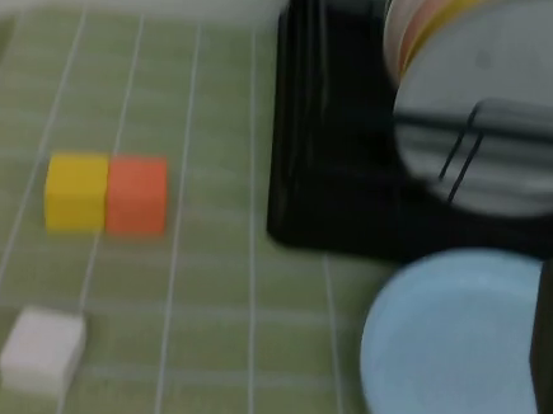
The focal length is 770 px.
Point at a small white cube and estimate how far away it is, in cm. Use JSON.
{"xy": [42, 351], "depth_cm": 40.6}
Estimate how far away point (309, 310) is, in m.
0.487
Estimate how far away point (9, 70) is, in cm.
63.3
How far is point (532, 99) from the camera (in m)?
0.518
